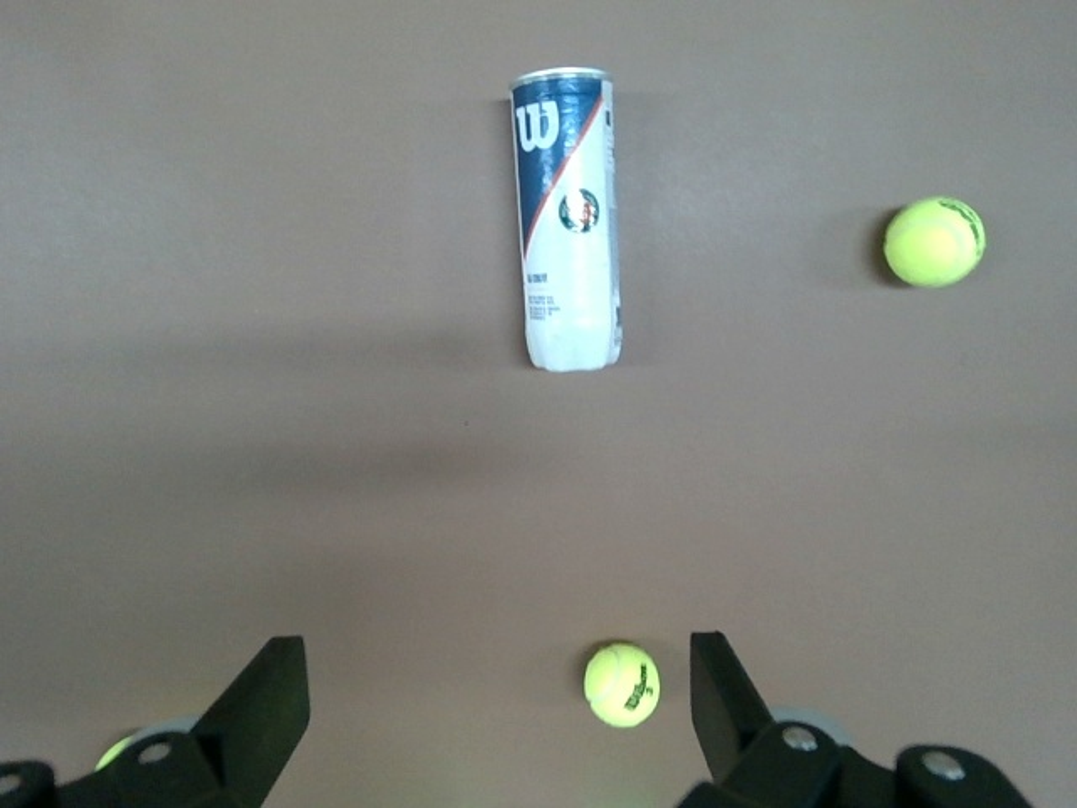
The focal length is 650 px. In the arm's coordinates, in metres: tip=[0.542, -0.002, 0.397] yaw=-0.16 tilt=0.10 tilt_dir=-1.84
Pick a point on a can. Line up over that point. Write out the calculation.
Can: pixel (562, 105)
Where the gripper would land: (529, 377)
Error right in the image ≈ 0.027 m
Error up in the image ≈ 0.200 m
Image right, in the arm's axes = (cos(yaw), sin(yaw)) = (cos(-0.16), sin(-0.16)) = (0.987, -0.159)
Image up, in the arm's axes = (-sin(yaw), cos(yaw)) = (0.159, 0.987)
Move = error right × image right + error up × image up = 0.027 × (0.987, -0.159) + 0.200 × (0.159, 0.987) = (0.058, 0.193) m
Goal = tip + move = (0.542, -0.002) + (0.058, 0.193) = (0.600, 0.191) m
Distance to move = √(0.058² + 0.193²) = 0.202 m
Lined up to begin with (within 0.02 m)? 0.202 ≥ 0.02, so no
